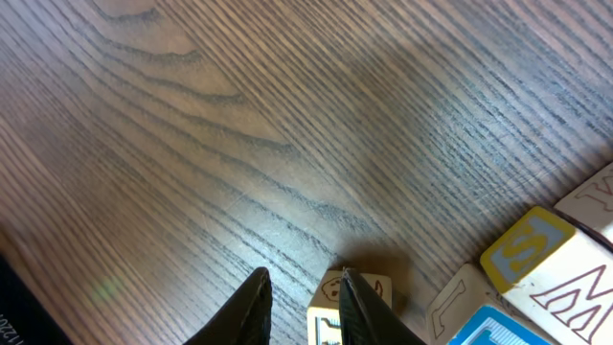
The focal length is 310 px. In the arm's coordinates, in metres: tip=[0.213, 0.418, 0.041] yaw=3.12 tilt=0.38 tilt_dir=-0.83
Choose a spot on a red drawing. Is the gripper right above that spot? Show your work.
Red drawing: at (584, 310)
Going straight down, the gripper lands at: (332, 231)
Gap right in the image ≈ 0.080 m
Gap up in the image ≈ -0.005 m
Image right, in the arm's axes = (cos(yaw), sin(yaw)) = (cos(3.12), sin(3.12)) = (-1.000, 0.022)
Image up, in the arm's axes = (-sin(yaw), cos(yaw)) = (-0.022, -1.000)
Move = gap right × image right + gap up × image up = 0.080 × (-1.000, 0.022) + (-0.005) × (-0.022, -1.000) = (-0.080, 0.007) m
Target = tip + move = (0.213, 0.418) + (-0.080, 0.007) = (0.133, 0.425) m
Length of the move = √((-0.080)² + 0.007²) = 0.080 m
Lined up (within 0.02 m)? 0.080 ≥ 0.02, so no
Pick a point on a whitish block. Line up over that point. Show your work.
Whitish block: at (546, 263)
Going straight down, the gripper lands at: (332, 231)
Gap right in the image ≈ 0.070 m
Gap up in the image ≈ 0.009 m (measured in the arm's xy plane; from this camera angle, the point appears below the landing spot)
Image right, in the arm's axes = (cos(yaw), sin(yaw)) = (cos(3.12), sin(3.12)) = (-1.000, 0.022)
Image up, in the arm's axes = (-sin(yaw), cos(yaw)) = (-0.022, -1.000)
Move = gap right × image right + gap up × image up = 0.070 × (-1.000, 0.022) + 0.009 × (-0.022, -1.000) = (-0.070, -0.007) m
Target = tip + move = (0.213, 0.418) + (-0.070, -0.007) = (0.143, 0.411) m
Length of the move = √((-0.070)² + (-0.007)²) = 0.070 m
Lined up already (within 0.02 m)? 0.070 ≥ 0.02, so no
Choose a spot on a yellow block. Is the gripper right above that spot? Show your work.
Yellow block: at (541, 231)
Going straight down, the gripper lands at: (332, 231)
Gap right in the image ≈ 0.073 m
Gap up in the image ≈ 0.014 m
Image right, in the arm's axes = (cos(yaw), sin(yaw)) = (cos(3.12), sin(3.12)) = (-1.000, 0.022)
Image up, in the arm's axes = (-sin(yaw), cos(yaw)) = (-0.022, -1.000)
Move = gap right × image right + gap up × image up = 0.073 × (-1.000, 0.022) + 0.014 × (-0.022, -1.000) = (-0.073, -0.012) m
Target = tip + move = (0.213, 0.418) + (-0.073, -0.012) = (0.140, 0.406) m
Length of the move = √((-0.073)² + (-0.012)²) = 0.074 m
Lined up (within 0.02 m)? 0.074 ≥ 0.02, so no
